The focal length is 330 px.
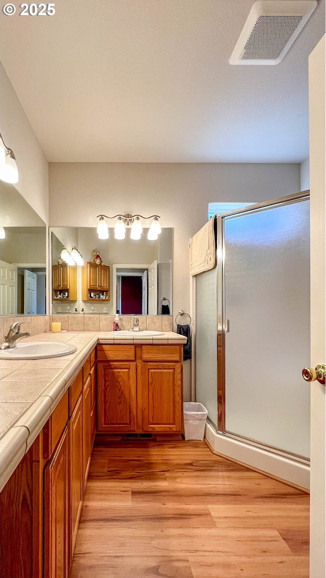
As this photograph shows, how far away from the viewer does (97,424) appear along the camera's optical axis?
2.63 meters

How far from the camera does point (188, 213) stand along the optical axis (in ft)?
10.7

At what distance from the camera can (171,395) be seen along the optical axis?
8.77 feet

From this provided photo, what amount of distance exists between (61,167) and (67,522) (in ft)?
9.51

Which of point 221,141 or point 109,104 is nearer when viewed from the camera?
point 109,104

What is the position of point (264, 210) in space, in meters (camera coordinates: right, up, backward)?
(0.69, 0.53, -2.22)

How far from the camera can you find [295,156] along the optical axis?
3131mm

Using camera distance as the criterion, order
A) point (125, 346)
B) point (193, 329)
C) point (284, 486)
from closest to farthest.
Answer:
point (284, 486) → point (125, 346) → point (193, 329)

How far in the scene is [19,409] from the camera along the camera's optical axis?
2.72 ft

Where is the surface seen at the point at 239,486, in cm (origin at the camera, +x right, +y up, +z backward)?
(47, -122, -203)

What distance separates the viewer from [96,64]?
6.25ft

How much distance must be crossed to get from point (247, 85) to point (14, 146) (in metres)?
1.56

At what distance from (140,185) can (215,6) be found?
1.76 metres

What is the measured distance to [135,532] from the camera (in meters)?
1.59

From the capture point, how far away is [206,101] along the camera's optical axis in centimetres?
225

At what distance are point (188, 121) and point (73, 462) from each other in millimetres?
2355

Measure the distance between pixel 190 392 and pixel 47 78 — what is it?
2755mm

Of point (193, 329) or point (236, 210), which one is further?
point (193, 329)

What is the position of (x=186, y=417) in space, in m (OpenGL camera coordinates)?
(0.20, -1.07, -2.72)

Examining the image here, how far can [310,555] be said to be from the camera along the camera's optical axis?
3.38 feet

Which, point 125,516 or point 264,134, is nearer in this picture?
point 125,516

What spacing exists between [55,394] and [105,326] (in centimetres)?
223

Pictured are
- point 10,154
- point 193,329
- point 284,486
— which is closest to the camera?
point 10,154
